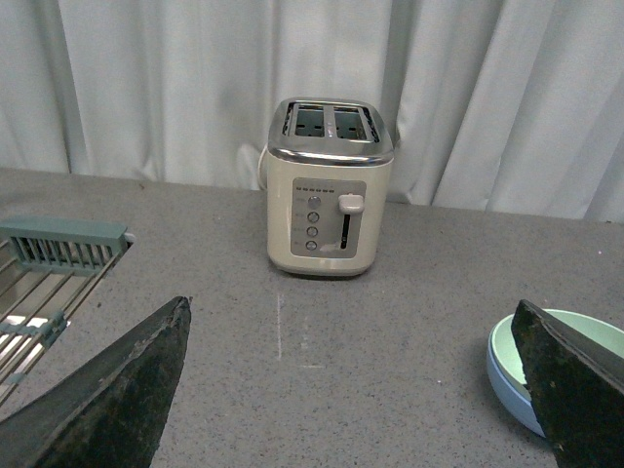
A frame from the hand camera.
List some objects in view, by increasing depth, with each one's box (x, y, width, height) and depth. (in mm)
1. blue bowl: [487, 335, 58, 102]; 337 mm
2. cream toaster: [264, 98, 130, 178]; 429 mm
3. white curtain: [0, 0, 624, 222]; 610 mm
4. gray-green dish rack: [0, 216, 131, 189]; 617 mm

